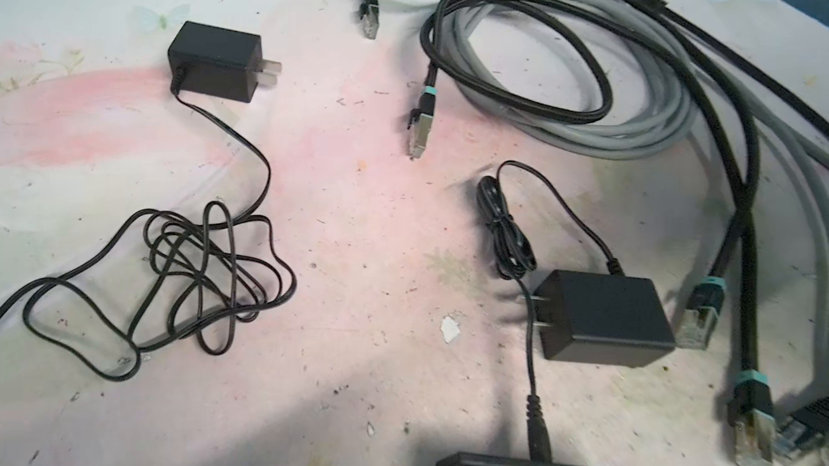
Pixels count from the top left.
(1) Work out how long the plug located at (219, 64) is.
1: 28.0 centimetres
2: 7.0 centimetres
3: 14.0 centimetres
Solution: 2: 7.0 centimetres
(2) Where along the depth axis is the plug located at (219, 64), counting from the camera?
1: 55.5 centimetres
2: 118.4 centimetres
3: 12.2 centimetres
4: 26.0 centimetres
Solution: 4: 26.0 centimetres
